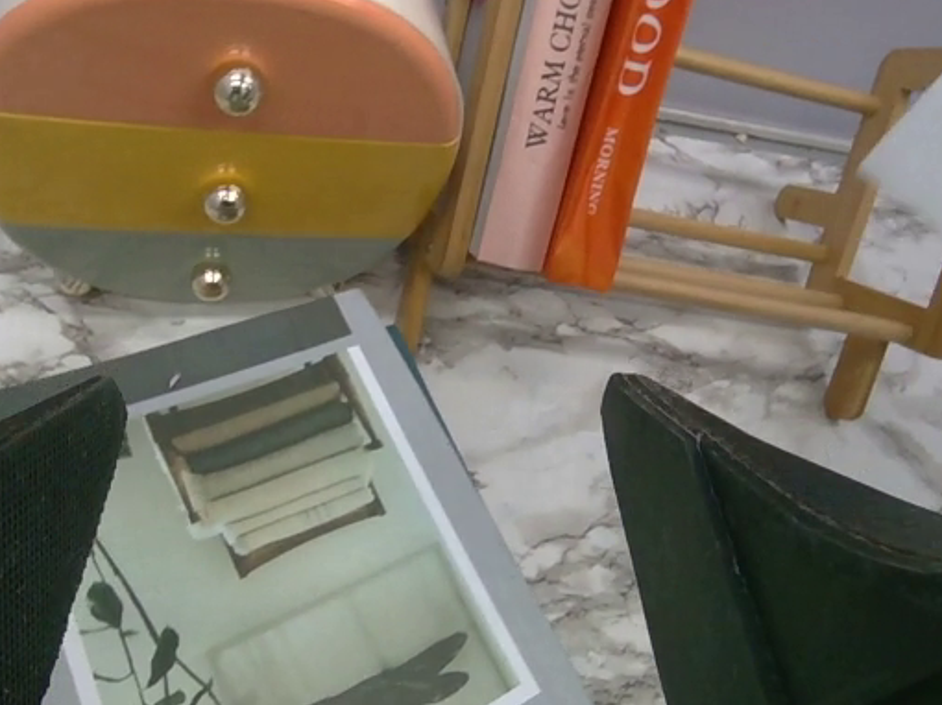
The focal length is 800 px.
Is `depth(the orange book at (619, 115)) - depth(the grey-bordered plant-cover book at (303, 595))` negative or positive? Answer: positive
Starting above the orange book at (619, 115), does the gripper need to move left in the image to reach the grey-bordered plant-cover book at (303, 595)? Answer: yes
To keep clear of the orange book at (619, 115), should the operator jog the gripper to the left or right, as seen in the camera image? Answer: left
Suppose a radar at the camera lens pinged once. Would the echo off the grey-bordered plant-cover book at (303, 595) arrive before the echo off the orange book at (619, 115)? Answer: yes
